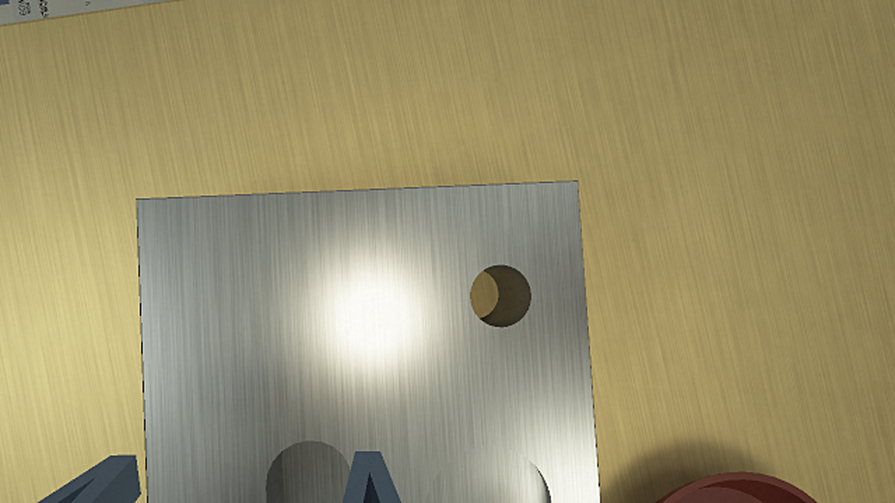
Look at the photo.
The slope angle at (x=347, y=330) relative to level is 0°.
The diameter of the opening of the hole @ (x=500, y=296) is 0.8 inches.
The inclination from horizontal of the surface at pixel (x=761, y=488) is 63°.
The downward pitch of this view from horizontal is 82°.
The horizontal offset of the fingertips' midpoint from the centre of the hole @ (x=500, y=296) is 2.7 inches.
